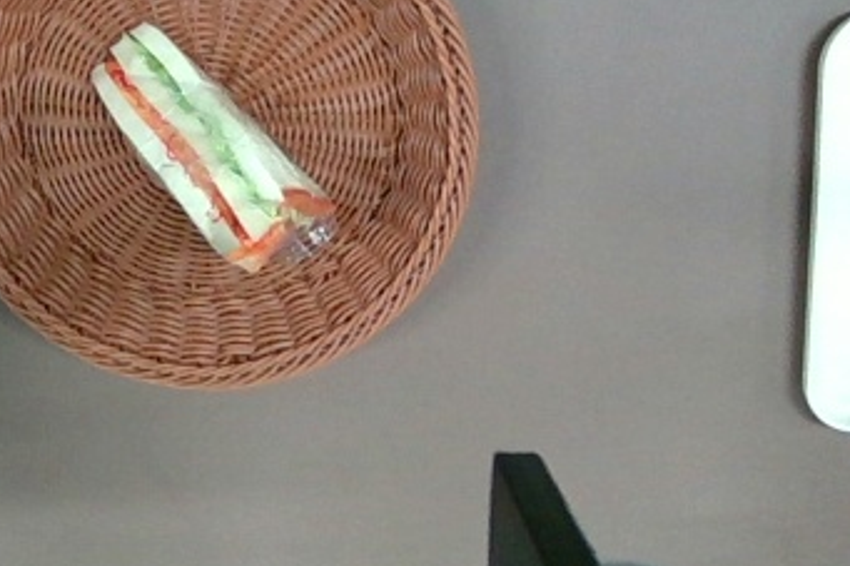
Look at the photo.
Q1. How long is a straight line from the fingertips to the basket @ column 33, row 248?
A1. Roughly 41.6 centimetres

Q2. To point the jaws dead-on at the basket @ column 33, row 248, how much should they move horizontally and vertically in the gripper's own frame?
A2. 13.1 centimetres left, 6.5 centimetres down

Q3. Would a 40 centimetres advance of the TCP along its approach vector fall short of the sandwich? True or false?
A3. False

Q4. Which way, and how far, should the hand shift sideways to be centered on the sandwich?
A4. 2.3 centimetres left

